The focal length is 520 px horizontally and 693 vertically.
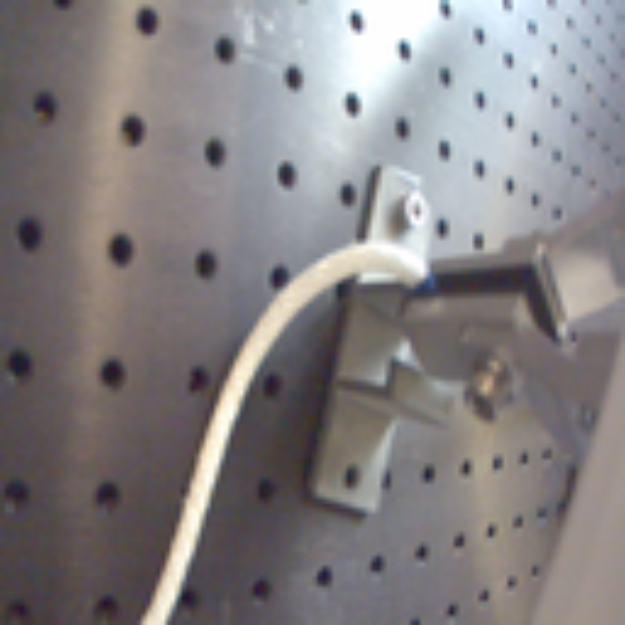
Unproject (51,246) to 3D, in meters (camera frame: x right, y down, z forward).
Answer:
(-0.066, -0.013, 0.116)

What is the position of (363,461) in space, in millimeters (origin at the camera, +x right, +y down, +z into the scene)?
(16, 37, 172)

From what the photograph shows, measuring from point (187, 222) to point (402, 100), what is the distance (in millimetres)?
94

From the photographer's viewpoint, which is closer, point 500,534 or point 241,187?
point 241,187

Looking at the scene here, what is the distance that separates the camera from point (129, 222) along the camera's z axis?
0.128 m

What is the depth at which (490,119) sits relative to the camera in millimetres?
222

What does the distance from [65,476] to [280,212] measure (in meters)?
0.085

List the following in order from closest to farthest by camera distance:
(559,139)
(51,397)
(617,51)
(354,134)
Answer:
1. (51,397)
2. (354,134)
3. (559,139)
4. (617,51)

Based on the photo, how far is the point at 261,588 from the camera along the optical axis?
158 millimetres

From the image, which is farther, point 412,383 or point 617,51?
point 617,51

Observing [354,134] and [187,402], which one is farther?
[354,134]

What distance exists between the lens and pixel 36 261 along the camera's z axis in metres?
0.114

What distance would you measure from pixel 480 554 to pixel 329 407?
11.0cm

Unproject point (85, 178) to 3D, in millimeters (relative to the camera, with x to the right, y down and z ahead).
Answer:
(-59, -27, 121)

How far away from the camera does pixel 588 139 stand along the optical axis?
0.949ft

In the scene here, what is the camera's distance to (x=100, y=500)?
5.08 inches

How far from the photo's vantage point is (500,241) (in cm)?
22.6

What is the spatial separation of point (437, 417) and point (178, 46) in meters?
0.113

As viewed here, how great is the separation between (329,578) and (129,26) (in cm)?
14.7

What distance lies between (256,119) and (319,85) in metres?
0.027

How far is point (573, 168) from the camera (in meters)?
0.279

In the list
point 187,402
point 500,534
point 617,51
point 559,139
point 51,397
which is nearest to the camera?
point 51,397

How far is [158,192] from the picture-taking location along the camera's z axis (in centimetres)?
13.3
